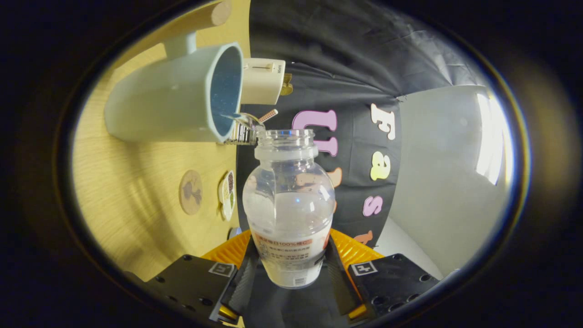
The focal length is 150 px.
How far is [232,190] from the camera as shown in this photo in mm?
438

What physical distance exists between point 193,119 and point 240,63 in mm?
87

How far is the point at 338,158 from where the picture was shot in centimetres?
93.7

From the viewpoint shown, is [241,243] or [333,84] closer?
[241,243]

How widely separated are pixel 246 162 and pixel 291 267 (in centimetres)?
74.2

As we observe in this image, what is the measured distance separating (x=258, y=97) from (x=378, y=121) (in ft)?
3.414

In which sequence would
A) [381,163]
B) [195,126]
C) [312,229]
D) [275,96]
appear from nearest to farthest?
[195,126], [312,229], [275,96], [381,163]

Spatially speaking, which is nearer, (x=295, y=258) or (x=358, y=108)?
(x=295, y=258)

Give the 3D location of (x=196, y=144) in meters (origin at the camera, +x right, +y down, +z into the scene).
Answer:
(-0.177, -0.052, 0.221)

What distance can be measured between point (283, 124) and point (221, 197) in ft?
2.053

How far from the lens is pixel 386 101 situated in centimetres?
107.2

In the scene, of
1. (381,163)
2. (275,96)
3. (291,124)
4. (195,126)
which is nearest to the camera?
(195,126)

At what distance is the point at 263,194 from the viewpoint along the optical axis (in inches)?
3.43

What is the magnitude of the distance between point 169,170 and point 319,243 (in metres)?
0.197

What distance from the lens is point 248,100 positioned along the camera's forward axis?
43.8 cm

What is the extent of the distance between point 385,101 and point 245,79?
1316mm

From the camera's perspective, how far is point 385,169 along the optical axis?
1.119m

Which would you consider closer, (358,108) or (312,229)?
(312,229)

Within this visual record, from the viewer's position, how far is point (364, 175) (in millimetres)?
1027

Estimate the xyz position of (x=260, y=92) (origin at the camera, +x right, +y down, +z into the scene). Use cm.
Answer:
(-10.3, -26.0, 37.8)

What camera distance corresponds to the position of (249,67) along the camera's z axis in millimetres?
292

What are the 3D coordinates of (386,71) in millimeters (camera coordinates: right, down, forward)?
(703, -862, 728)

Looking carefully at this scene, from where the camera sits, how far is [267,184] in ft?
0.290
